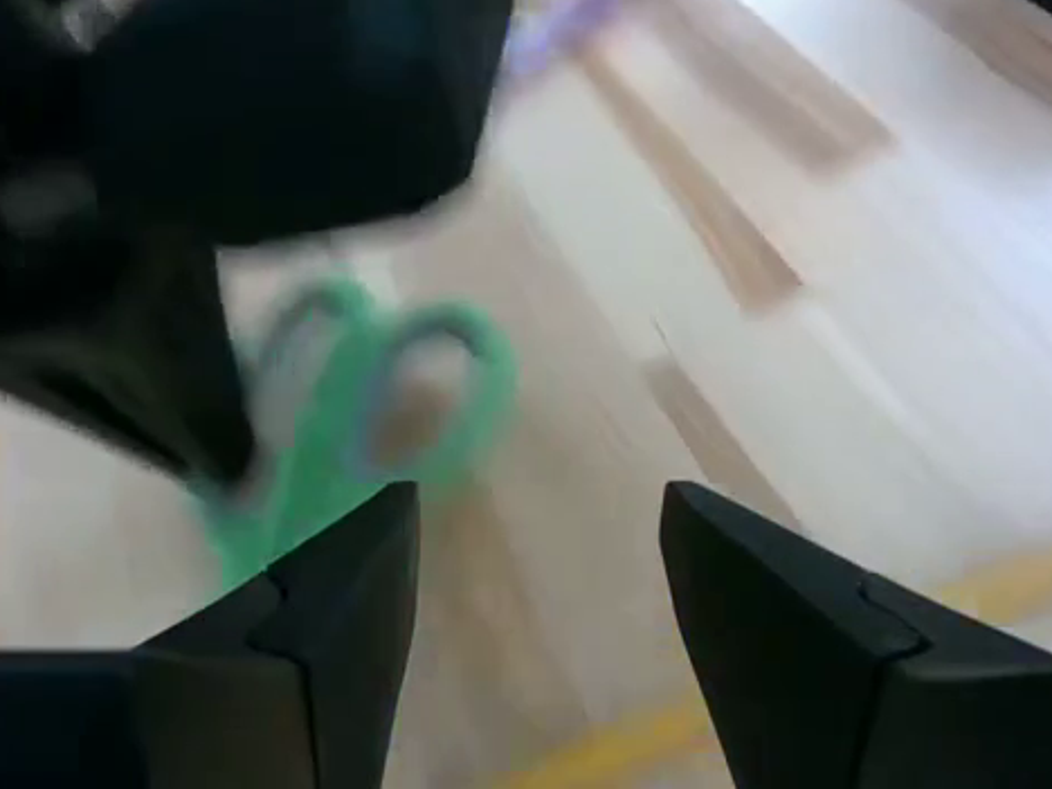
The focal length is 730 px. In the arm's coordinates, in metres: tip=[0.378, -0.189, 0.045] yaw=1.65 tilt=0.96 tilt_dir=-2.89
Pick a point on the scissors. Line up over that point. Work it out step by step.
Scissors: pixel (351, 419)
Going straight down, the gripper lands at: (586, 611)
Offset right in the picture ≈ -0.055 m
Offset up in the picture ≈ 0.053 m
Picture right, in the arm's axes = (cos(yaw), sin(yaw)) = (cos(1.65), sin(1.65)) = (-0.079, 0.997)
Picture up, in the arm's axes = (-sin(yaw), cos(yaw)) = (-0.997, -0.079)
Move = offset right × picture right + offset up × picture up = -0.055 × (-0.079, 0.997) + 0.053 × (-0.997, -0.079) = (-0.048, -0.059) m
New position = tip + move = (0.378, -0.189) + (-0.048, -0.059) = (0.330, -0.248) m
Distance to move = √((-0.048)² + (-0.059)²) = 0.076 m
Lined up before the move (within 0.02 m)? 0.076 ≥ 0.02, so no
